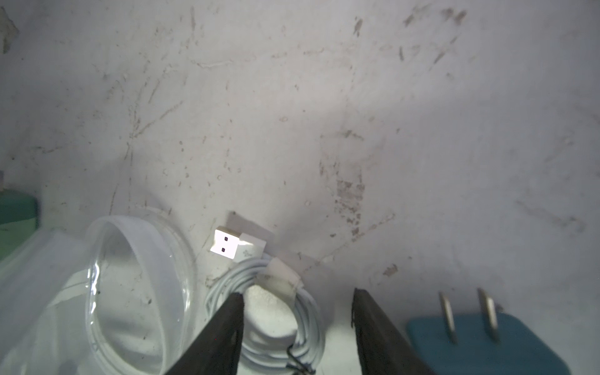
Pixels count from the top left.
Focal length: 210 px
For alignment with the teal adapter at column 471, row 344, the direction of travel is right.
